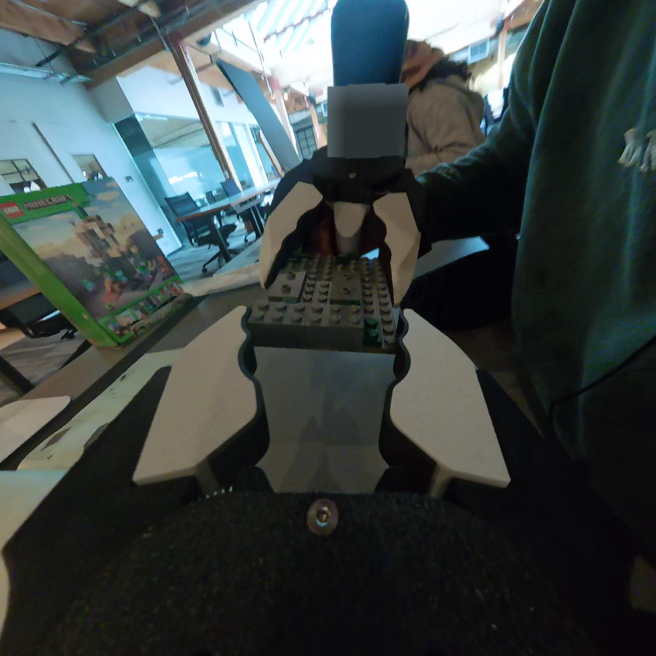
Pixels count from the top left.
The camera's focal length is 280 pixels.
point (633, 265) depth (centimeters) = 13.2
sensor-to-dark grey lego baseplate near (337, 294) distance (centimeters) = 13.6
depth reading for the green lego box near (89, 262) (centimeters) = 47.9
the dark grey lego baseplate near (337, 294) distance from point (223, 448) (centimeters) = 8.9
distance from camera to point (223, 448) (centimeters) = 6.4
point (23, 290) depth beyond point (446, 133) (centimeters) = 42.9
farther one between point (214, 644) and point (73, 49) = point (73, 49)
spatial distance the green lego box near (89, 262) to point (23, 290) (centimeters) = 128.6
